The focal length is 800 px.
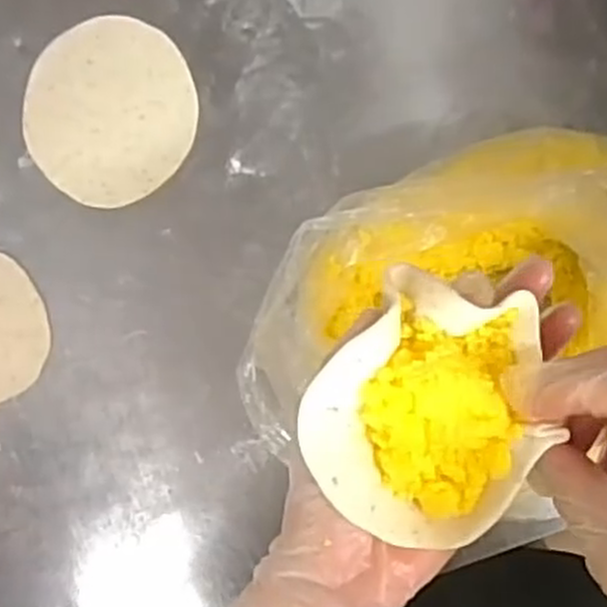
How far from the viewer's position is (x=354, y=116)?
0.57 metres

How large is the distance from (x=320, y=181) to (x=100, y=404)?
22.5 cm

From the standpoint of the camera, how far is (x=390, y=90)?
569 mm

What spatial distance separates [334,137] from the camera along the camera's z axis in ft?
1.87

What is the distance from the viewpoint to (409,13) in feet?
1.87

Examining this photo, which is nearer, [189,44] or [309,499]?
[309,499]

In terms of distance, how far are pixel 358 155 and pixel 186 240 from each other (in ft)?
0.44

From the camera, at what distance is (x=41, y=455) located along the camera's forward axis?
576 millimetres

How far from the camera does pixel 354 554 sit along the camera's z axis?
1.025 feet

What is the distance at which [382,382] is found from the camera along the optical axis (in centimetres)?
30.2

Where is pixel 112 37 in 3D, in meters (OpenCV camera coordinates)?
(-0.135, -0.183, 0.577)

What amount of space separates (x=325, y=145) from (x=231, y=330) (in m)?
0.14

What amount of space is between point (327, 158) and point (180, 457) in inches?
9.37

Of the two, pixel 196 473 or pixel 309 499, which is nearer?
pixel 309 499

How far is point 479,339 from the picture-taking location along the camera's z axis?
0.31m

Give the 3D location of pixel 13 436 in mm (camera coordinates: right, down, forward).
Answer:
(-217, 100, 580)

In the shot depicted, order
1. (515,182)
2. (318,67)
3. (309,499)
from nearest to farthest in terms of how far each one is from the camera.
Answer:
(309,499), (515,182), (318,67)

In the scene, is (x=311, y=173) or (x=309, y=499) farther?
(x=311, y=173)

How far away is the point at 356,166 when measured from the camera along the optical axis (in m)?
0.57

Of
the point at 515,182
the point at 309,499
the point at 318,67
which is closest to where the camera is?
the point at 309,499

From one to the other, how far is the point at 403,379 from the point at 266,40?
35.1 centimetres

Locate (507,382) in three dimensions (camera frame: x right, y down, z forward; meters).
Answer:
(0.074, 0.030, 0.295)

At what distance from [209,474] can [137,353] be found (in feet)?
0.34
